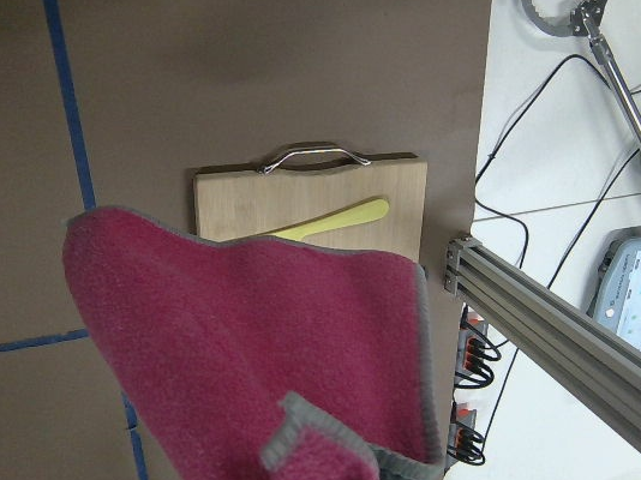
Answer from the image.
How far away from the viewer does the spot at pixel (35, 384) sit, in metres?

0.541 m

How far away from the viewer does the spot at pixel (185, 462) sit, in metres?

0.169 m

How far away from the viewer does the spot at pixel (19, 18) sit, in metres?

0.426 m

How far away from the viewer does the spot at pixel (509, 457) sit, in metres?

1.020 m

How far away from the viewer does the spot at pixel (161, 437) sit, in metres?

0.175 m

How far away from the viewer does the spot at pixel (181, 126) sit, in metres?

0.498 m

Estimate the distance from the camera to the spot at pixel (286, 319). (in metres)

0.235 m

